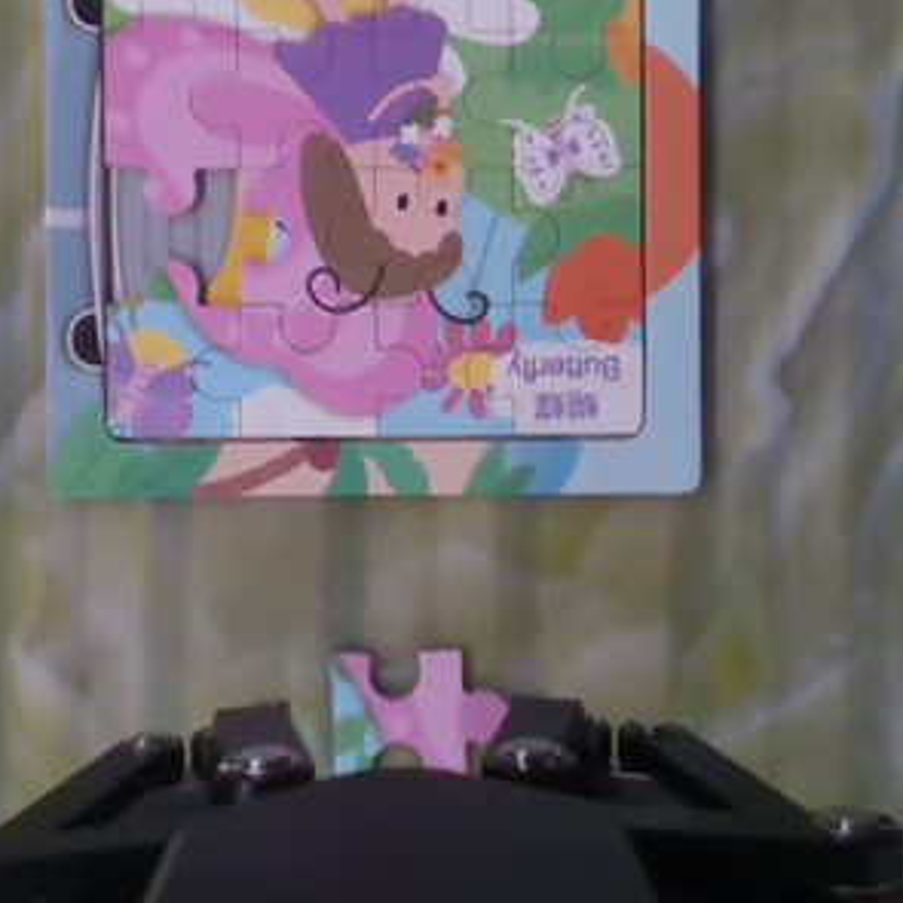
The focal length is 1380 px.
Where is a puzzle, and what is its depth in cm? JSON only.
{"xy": [374, 62], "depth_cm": 30.9}
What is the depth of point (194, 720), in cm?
31.3
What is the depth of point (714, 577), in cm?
31.6
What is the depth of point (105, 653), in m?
0.31
